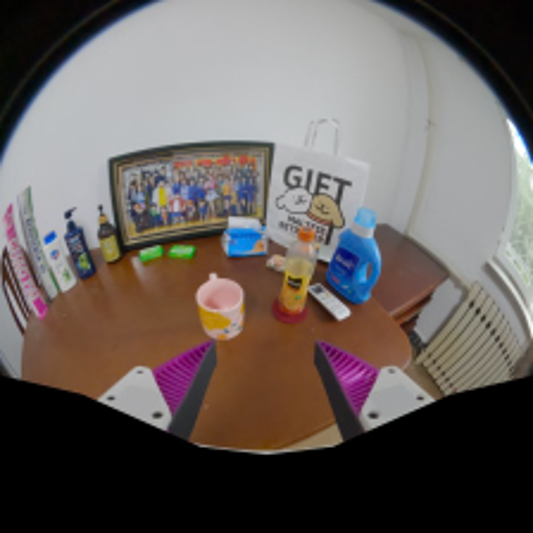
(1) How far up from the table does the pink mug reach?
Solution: 99 millimeters
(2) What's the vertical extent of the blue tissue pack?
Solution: 88 millimeters
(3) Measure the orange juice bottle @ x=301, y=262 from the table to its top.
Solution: 217 millimeters
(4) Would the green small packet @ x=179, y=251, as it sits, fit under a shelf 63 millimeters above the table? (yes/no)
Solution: yes
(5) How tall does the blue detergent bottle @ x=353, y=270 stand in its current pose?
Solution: 237 millimeters
